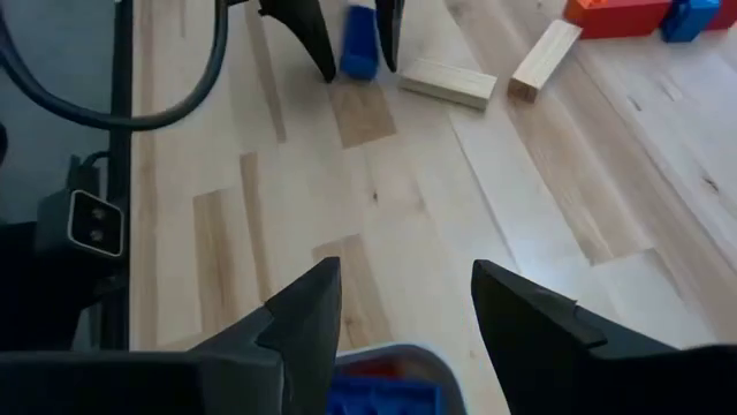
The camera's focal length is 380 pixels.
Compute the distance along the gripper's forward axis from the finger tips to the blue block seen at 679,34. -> ~23.3 centimeters.
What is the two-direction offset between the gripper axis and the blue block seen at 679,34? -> 23.4 centimeters to the right, 8.1 centimeters up.
